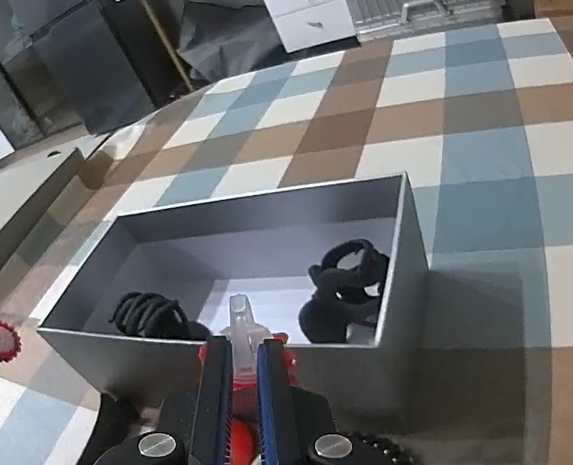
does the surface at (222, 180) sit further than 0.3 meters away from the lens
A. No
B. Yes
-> B. Yes
